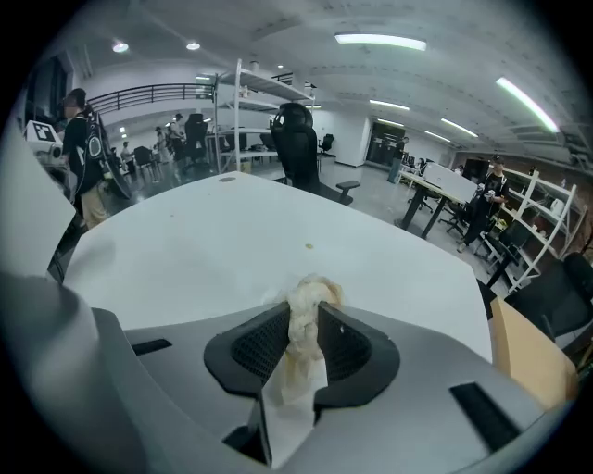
the point at (227, 288) distance to camera ... 13.4 cm
the tissue seen at (313, 297) depth estimate ... 10.6 cm
